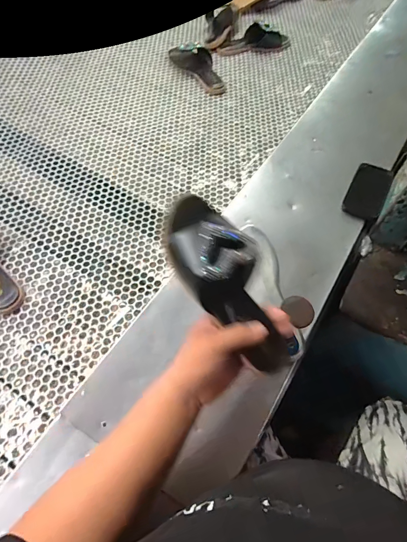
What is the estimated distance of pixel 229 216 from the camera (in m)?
0.666

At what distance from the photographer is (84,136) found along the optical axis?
78.0 centimetres

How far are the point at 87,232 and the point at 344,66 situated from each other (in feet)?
2.816

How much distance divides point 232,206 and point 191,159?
16.5 cm

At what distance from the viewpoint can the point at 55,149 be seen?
0.757 metres

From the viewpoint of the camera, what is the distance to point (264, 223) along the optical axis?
0.649 m

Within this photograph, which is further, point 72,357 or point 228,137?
point 228,137

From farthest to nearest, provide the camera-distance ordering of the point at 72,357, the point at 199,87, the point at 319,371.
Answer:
the point at 319,371
the point at 199,87
the point at 72,357

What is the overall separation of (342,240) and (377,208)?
114mm

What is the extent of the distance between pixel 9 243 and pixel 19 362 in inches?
9.04

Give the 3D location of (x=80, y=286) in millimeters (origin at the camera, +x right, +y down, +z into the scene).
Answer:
(-211, 26, 593)

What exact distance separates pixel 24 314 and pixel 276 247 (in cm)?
44.0

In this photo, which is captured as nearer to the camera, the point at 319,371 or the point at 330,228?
the point at 330,228

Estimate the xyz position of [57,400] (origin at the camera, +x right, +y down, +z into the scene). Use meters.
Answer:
(-0.210, 0.187, 0.496)

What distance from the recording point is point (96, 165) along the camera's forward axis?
2.421 feet

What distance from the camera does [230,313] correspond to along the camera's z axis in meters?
0.385

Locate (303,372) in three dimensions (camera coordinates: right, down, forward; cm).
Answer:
(33.5, 34.1, 115.5)

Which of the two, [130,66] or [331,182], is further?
[130,66]

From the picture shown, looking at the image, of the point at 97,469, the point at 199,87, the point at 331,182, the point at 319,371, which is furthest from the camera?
the point at 319,371

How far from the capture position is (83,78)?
888 mm

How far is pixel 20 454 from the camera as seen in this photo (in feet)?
1.522

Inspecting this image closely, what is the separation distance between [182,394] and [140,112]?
0.718 meters

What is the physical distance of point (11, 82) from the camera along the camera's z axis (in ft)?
2.826
